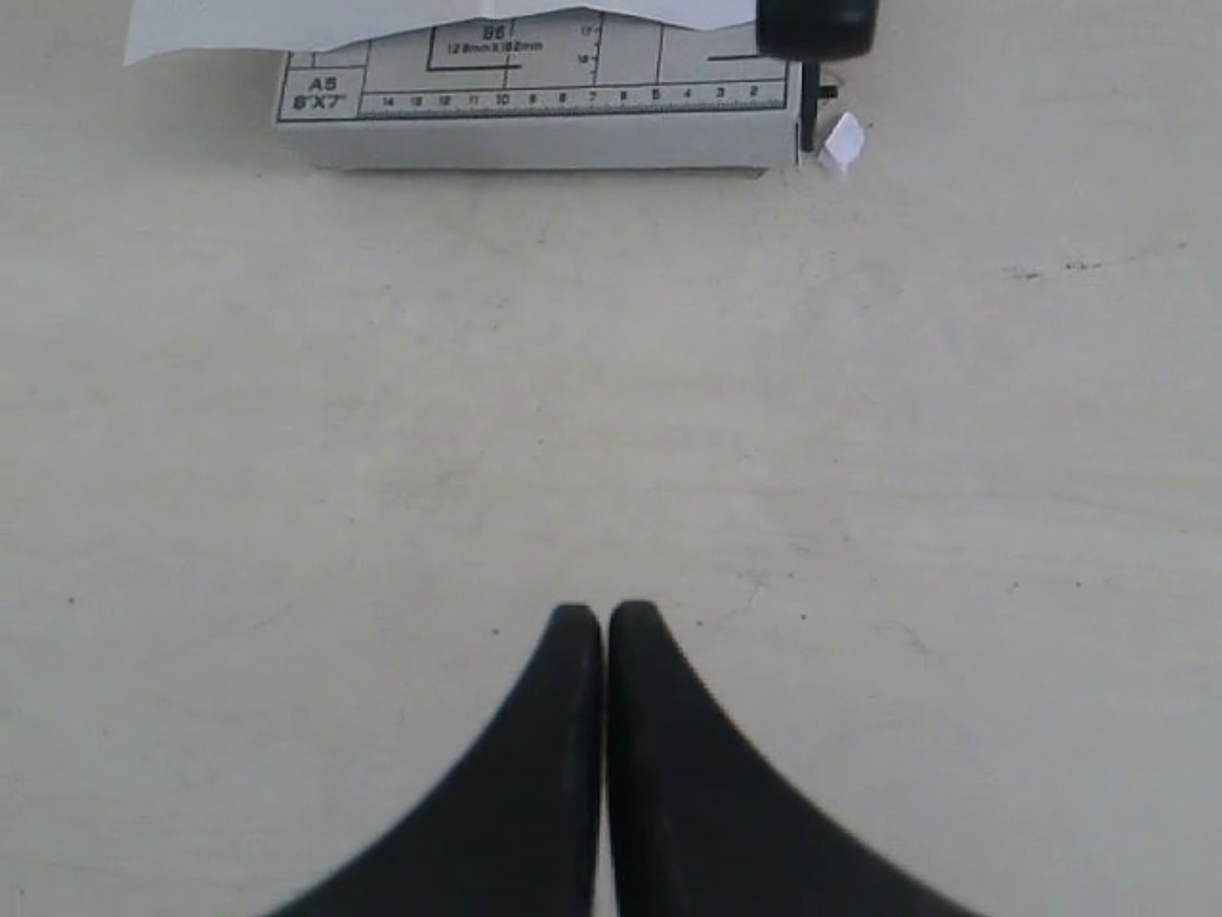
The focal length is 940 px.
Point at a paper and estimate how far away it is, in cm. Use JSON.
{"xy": [270, 29], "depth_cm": 33.5}
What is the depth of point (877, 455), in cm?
29.2
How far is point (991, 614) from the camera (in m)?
0.275
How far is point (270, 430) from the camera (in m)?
0.342
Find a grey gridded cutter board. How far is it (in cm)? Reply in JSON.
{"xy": [558, 90], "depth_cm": 30.4}
